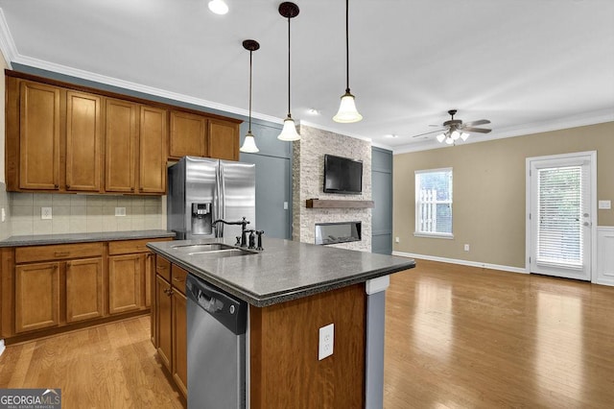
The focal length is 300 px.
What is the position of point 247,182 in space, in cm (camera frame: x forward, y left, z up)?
(386, 76, 28)

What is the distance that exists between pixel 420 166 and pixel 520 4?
490 cm

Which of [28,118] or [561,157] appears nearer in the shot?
[28,118]

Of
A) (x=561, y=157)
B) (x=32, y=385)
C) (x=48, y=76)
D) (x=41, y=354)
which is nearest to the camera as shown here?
(x=32, y=385)

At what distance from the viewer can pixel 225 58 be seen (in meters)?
3.04

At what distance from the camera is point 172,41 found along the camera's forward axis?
2715mm

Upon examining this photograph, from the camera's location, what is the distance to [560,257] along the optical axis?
5.07 meters

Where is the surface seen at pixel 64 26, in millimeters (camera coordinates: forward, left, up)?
(2484, 2017, 1482)

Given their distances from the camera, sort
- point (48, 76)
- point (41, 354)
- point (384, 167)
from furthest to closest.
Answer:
point (384, 167) → point (48, 76) → point (41, 354)

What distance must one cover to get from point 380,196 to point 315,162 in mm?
2474

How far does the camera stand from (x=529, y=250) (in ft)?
17.7

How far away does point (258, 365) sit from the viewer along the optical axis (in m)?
1.10

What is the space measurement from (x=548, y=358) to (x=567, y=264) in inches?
140

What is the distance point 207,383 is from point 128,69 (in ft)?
10.8

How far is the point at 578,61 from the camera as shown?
10.1 ft

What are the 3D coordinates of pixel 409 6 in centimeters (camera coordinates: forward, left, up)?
(224, -77, 149)

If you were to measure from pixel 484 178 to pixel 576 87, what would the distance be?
2.39 meters

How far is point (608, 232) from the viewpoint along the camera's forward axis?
4.62 metres

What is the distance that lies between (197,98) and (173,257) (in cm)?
306

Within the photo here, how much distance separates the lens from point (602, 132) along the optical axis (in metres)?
4.73

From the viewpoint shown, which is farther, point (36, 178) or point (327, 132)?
point (327, 132)

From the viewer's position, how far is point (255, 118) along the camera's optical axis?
188 inches

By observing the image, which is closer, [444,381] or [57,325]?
[444,381]
